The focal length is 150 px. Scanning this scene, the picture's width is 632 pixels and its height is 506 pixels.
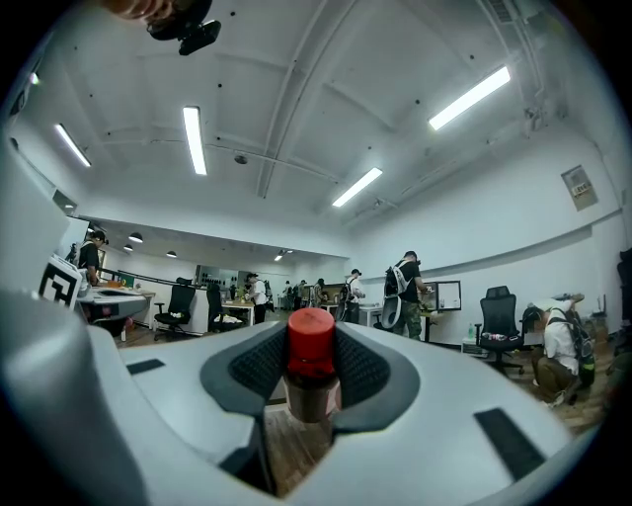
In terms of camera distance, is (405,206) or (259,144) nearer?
(259,144)

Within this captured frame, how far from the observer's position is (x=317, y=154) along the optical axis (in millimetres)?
2478

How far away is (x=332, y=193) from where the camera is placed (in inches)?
138.66

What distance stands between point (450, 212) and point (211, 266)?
7.086m

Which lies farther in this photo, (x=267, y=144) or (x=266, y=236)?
(x=266, y=236)

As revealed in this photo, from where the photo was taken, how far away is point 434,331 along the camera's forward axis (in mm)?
2125

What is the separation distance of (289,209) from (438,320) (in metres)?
4.157

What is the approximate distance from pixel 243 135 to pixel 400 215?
11.723 feet

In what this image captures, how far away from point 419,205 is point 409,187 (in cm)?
44.6

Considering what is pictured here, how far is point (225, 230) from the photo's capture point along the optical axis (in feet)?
10.038

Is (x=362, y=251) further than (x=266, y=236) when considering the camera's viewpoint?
Yes

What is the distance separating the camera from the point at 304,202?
3.944 metres

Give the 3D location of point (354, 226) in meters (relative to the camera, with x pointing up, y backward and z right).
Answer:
(0.712, -4.543, 1.233)

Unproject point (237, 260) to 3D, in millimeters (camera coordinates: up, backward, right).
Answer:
(-422, -5409, -2993)

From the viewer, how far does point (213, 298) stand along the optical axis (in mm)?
2416

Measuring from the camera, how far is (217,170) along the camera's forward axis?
279.4 cm

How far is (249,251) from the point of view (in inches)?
222.40
